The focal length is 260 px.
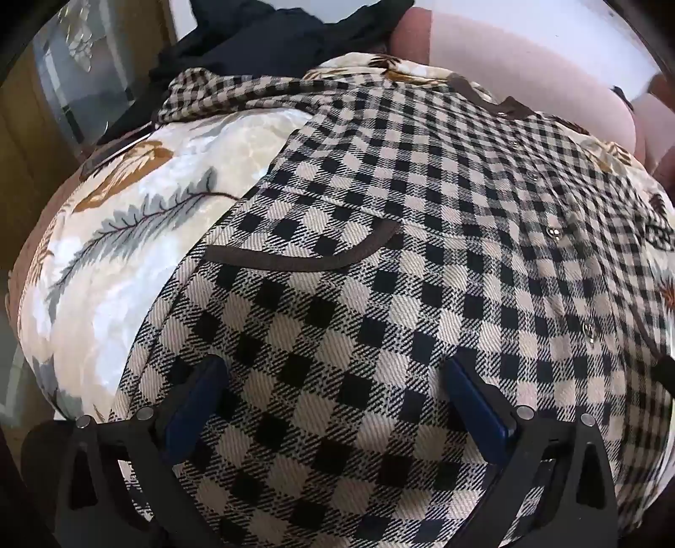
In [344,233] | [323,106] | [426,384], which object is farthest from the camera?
[323,106]

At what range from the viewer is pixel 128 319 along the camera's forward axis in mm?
119

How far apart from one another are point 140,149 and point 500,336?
16.08 inches

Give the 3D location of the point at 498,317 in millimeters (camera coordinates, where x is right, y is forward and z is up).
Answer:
(85, 117, -18)

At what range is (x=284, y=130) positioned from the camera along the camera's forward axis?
201mm

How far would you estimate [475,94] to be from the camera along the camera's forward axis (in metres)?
0.319

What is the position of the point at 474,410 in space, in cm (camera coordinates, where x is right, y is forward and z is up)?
(4.9, 7.5, -4.5)

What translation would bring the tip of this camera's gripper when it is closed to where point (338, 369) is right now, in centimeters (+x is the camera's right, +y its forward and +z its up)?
(0.1, -2.7, -0.1)

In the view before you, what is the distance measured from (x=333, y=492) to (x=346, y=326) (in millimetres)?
72

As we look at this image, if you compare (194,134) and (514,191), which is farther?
(194,134)

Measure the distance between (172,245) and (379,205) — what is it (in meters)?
0.135

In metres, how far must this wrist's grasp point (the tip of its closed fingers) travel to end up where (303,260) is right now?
0.049

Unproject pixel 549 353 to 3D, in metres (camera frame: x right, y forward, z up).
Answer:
(0.118, 0.104, -0.039)

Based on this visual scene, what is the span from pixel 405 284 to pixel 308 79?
27.3 cm

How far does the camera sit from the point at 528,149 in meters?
0.238

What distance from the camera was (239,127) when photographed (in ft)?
0.640

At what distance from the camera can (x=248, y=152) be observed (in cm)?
18.2

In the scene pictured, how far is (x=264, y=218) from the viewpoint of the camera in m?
0.149

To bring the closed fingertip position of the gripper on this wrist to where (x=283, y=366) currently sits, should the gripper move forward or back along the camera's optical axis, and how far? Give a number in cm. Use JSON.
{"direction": "back", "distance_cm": 2.6}

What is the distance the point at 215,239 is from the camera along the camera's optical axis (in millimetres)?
139

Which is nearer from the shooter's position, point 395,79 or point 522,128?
point 522,128

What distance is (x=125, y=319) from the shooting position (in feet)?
0.391

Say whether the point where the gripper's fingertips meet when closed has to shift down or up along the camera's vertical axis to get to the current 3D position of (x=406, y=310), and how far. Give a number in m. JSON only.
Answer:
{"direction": "up", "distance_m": 0.022}

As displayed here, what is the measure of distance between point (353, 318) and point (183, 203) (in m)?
0.150

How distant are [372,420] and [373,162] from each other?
176mm

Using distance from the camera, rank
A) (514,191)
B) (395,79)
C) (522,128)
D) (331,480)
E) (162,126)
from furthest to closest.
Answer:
(395,79)
(162,126)
(522,128)
(514,191)
(331,480)

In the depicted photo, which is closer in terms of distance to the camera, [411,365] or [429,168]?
[411,365]
